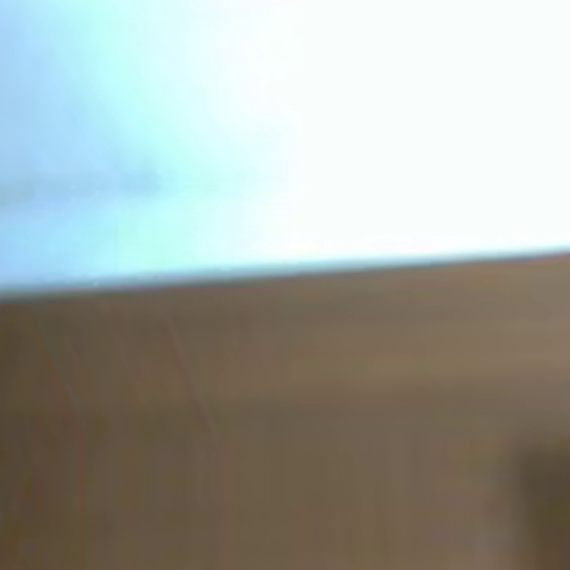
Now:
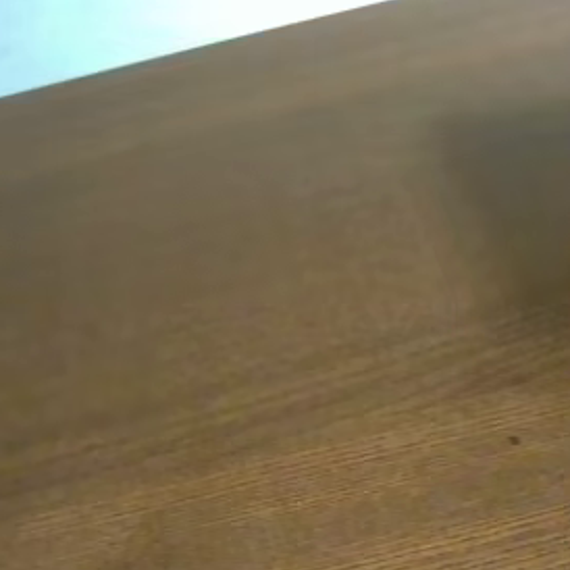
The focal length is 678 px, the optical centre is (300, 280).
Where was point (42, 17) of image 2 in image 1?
[201, 235]
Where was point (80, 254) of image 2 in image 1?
[230, 515]
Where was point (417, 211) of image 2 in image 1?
[491, 547]
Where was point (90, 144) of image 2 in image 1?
[234, 374]
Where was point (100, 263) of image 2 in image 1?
[247, 530]
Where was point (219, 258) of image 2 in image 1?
[338, 554]
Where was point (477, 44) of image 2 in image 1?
[562, 343]
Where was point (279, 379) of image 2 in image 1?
out of view
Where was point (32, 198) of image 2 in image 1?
[188, 430]
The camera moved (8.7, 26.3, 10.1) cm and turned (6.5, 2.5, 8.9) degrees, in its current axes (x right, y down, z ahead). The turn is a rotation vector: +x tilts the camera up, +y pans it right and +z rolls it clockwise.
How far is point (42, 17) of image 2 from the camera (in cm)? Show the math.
In image 1: (201, 235)
Lens distortion: small
Without the rotation = (201, 235) rotated by (-6.5, -2.5, -8.9) degrees = (171, 330)
Disparity in y = 330 − 17 = 313 px
Pixels from centre = 330 − 280 = 50 px
Depth = (focal length × move down − pixels from centre × move ahead) ÷ disparity = (678 × 26.3 − 50 × 10.1) ÷ 313 = (17831.4 − 505) ÷ 313 = 17326.4 ÷ 313 = 55.4 cm
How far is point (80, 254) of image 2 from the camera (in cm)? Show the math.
In image 1: (230, 515)
Lens distortion: small
Without the rotation = (230, 515) rotated by (-6.5, -2.5, -8.9) degrees = (241, 617)
Disparity in y = 617 − 254 = 363 px
Pixels from centre = 617 − 280 = 337 px
Depth = (focal length × move down − pixels from centre × move ahead) ÷ disparity = (678 × 26.3 − 337 × 10.1) ÷ 363 = (17831.4 − 3403.7) ÷ 363 = 14427.7 ÷ 363 = 39.7 cm
